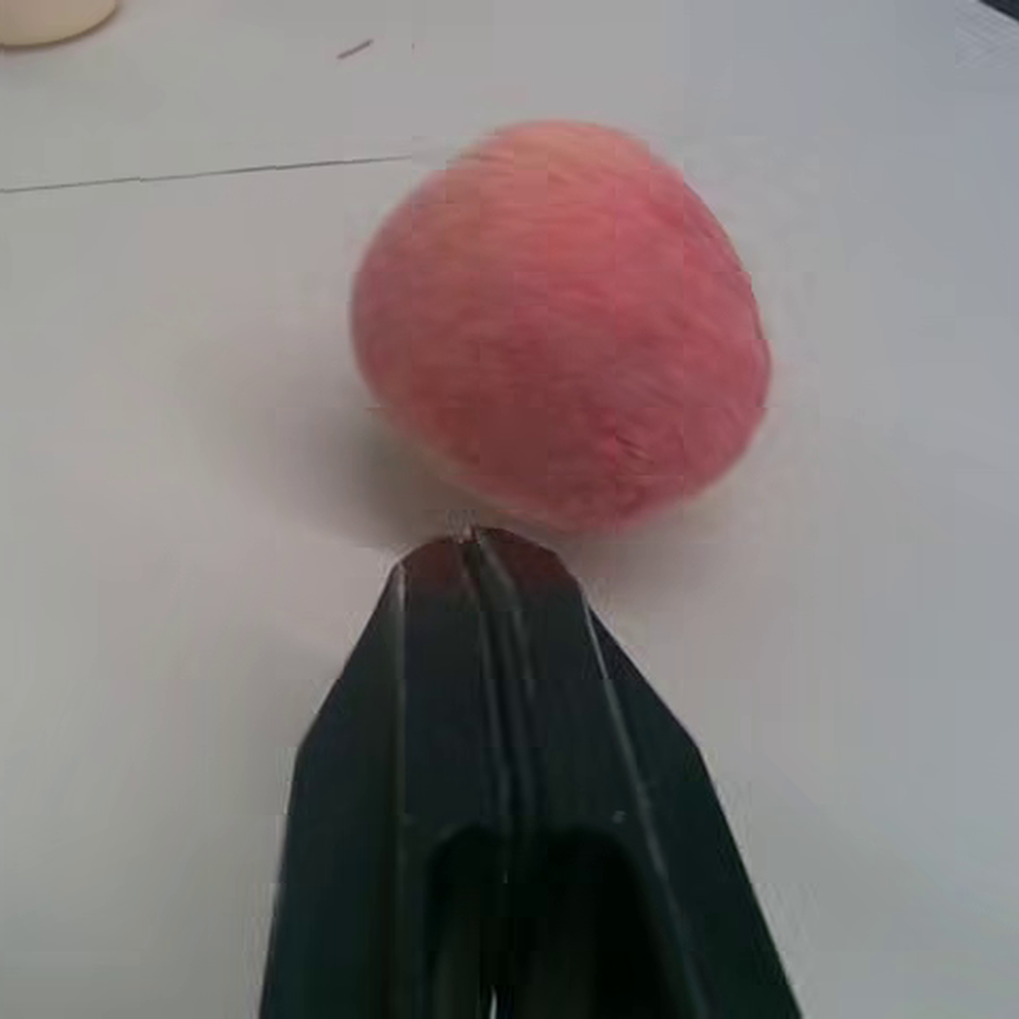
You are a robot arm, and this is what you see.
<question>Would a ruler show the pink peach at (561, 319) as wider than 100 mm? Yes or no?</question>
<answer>no</answer>
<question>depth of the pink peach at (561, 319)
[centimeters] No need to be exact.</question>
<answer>around 11 cm</answer>
